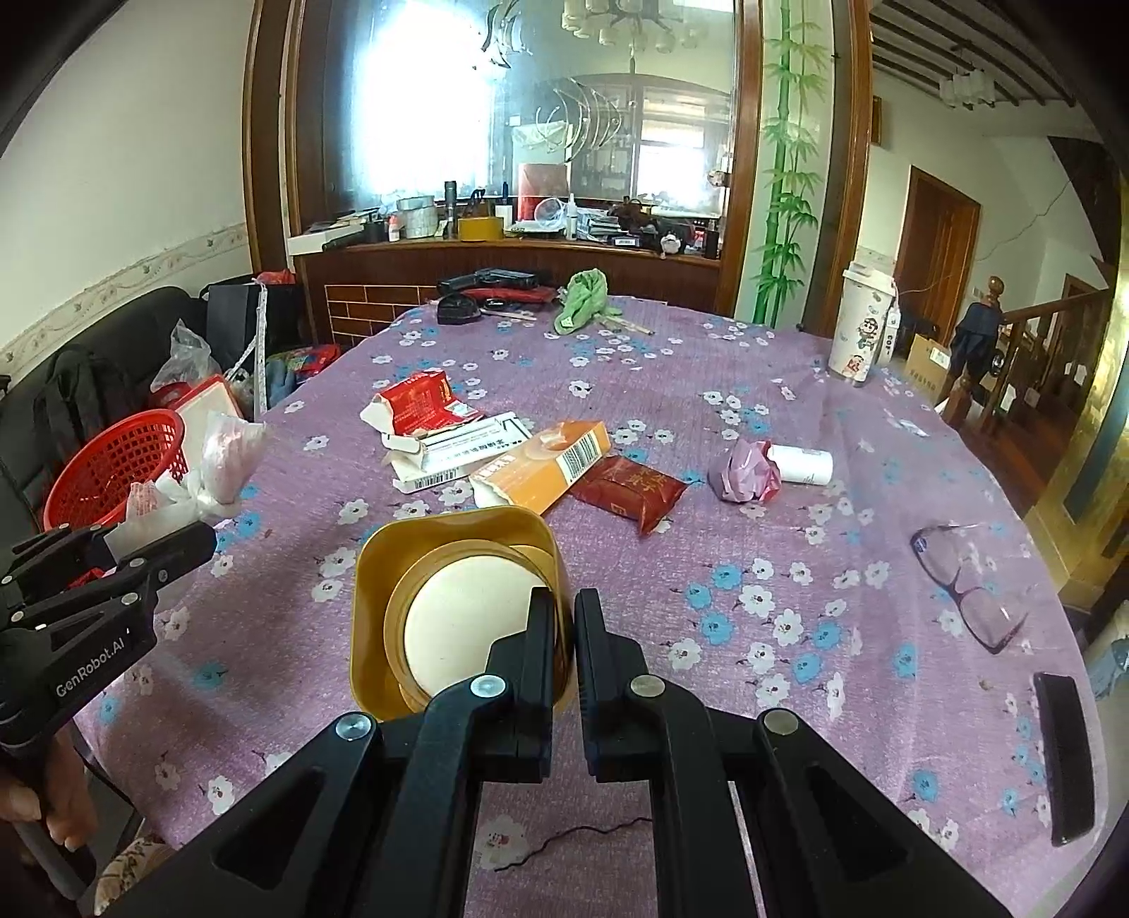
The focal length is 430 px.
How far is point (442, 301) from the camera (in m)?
0.61
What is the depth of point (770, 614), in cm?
23.4
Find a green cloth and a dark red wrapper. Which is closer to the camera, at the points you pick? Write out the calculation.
Green cloth: at (586, 301), depth ≈ 61.2 cm
Dark red wrapper: at (617, 486), depth ≈ 28.6 cm
Compare the depths: 28.6 < 61.2
Closer to the camera: dark red wrapper
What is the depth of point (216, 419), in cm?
14.6
